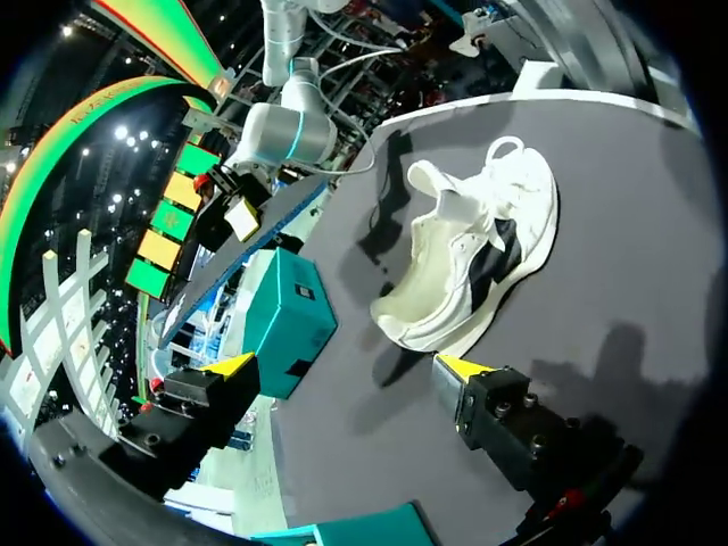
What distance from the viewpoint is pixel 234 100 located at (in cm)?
161.1

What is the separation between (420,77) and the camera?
2.128 meters

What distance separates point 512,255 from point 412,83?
9.674 feet

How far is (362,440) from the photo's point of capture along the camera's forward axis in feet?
1.058

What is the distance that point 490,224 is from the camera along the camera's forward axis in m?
0.195

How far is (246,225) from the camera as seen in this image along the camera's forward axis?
190mm

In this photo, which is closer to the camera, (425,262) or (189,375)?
(189,375)

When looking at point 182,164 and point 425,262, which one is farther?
point 182,164

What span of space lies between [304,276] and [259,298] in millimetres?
261

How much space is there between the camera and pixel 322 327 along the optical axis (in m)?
0.521

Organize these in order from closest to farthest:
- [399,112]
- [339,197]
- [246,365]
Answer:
[246,365] → [339,197] → [399,112]

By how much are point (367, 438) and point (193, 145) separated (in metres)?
6.490

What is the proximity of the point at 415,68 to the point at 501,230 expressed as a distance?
311.5cm

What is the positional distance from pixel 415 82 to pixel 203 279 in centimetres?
308.3

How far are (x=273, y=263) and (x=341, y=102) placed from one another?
2.134 m

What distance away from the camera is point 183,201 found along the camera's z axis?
4.568 metres

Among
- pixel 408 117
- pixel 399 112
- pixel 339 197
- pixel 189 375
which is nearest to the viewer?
pixel 189 375

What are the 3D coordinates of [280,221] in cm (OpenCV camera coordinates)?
(-5.5, -3.7, 16.6)

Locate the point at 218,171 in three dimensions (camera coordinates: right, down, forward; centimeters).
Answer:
(-16.6, -12.2, 23.8)

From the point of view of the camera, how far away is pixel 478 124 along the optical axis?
386mm

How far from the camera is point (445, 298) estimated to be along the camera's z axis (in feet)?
0.710

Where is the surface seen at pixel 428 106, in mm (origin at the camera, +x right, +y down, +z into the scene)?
(761, -1760, 2031)
